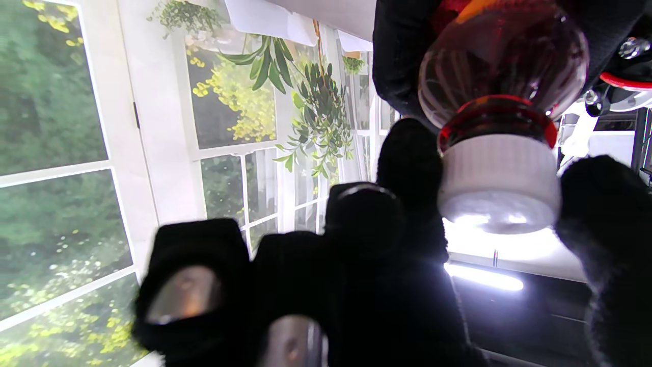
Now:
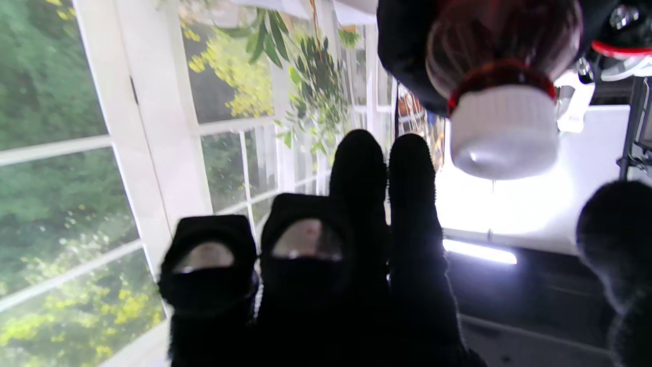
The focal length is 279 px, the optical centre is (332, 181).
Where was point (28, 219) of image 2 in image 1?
[19, 244]
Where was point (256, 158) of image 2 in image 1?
[256, 181]
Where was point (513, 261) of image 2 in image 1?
[520, 287]
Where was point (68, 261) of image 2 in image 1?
[56, 288]
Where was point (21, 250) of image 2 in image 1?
[9, 276]
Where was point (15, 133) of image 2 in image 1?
[13, 158]
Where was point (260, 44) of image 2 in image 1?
[264, 70]
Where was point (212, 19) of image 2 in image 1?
[218, 47]
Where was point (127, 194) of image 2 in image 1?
[122, 218]
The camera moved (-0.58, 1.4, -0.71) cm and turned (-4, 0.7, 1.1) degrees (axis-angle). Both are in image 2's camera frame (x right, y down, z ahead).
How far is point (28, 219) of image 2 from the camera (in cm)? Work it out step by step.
In image 1: (19, 244)
Lens distortion: too large to triangulate
Estimated depth ≈ 34.1 cm
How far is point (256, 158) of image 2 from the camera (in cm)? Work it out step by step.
In image 1: (256, 181)
Lens distortion: small
Corrected for the turn = (256, 181) rotated by (4, -0.7, -1.1) degrees = (252, 163)
Parallax in y = 163 - 158 = 5 px, too small to triangulate
Estimated depth ≈ 62.9 cm
